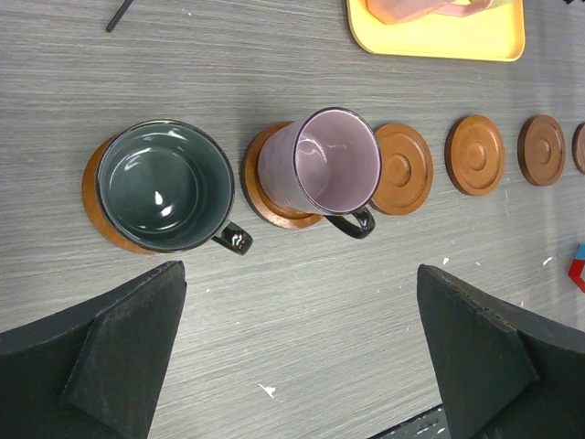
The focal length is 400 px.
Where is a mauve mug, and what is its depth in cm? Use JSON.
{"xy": [321, 155], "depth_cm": 40.7}
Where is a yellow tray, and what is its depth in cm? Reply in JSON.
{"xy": [482, 36], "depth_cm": 54.3}
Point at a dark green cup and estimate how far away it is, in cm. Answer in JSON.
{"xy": [164, 174], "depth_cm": 33.8}
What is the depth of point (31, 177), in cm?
30.7
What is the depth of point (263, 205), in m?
0.386
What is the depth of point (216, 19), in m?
0.372
